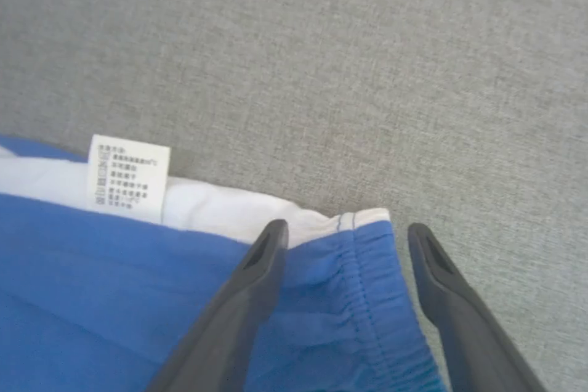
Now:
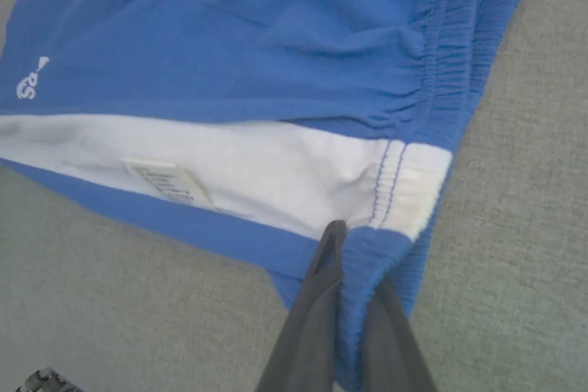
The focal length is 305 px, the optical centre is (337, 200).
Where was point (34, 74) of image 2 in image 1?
out of view
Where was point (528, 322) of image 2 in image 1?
out of view
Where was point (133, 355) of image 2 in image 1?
out of view
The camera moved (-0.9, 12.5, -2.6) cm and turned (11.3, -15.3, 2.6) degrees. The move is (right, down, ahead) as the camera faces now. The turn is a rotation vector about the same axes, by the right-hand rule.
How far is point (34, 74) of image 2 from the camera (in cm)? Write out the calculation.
Match in image 1: out of view, so can't triangulate
Depth ~ 18.0 cm
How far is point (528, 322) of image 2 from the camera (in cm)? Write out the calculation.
Match in image 1: out of view, so can't triangulate
Depth ~ 10.2 cm
